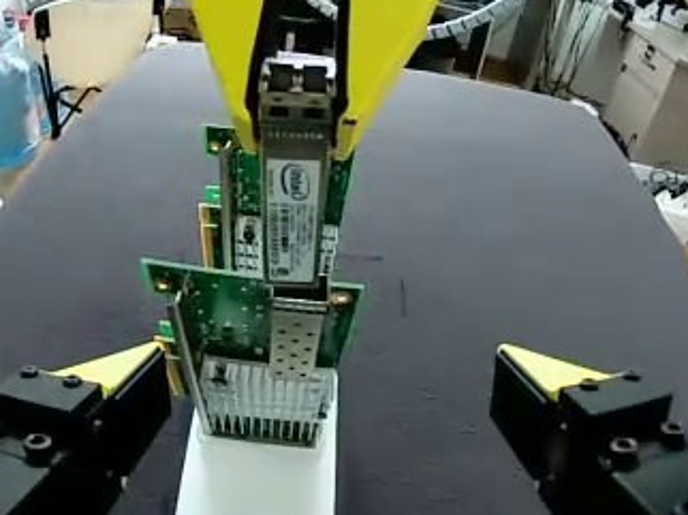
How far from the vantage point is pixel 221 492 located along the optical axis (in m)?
0.20

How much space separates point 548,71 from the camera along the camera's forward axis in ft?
7.74

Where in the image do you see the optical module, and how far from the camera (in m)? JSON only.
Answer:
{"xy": [298, 107], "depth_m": 0.104}

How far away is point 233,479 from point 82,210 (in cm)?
25.1

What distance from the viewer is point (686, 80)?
132.7cm

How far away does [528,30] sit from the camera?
2.43 meters

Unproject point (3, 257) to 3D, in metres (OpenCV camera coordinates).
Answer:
(-0.264, 0.011, 0.278)

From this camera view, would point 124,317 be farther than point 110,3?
No

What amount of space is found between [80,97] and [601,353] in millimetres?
1753

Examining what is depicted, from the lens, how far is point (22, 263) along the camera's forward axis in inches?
10.99

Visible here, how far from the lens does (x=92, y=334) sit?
0.26 meters

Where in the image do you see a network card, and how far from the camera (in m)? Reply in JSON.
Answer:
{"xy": [291, 225], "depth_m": 0.121}

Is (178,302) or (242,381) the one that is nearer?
(178,302)

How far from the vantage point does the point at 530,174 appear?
46.0cm

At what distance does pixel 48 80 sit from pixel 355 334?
1364mm

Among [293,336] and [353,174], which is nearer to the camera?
[293,336]

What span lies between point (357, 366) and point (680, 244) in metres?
0.41

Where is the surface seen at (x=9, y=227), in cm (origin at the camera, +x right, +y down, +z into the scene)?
(-27.7, -1.4, 29.9)

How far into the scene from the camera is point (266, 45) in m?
0.11
